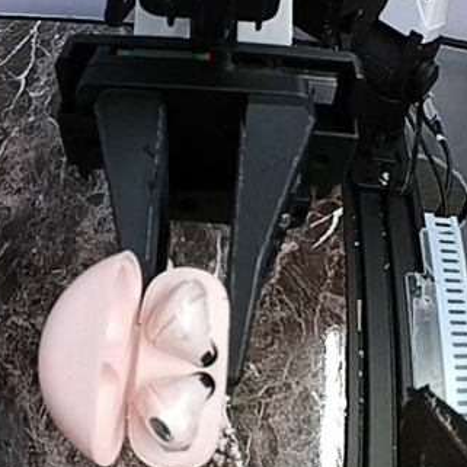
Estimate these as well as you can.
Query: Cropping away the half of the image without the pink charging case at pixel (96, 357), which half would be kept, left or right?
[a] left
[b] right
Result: [a]
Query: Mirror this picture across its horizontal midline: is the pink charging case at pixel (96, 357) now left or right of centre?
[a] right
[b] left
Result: [b]
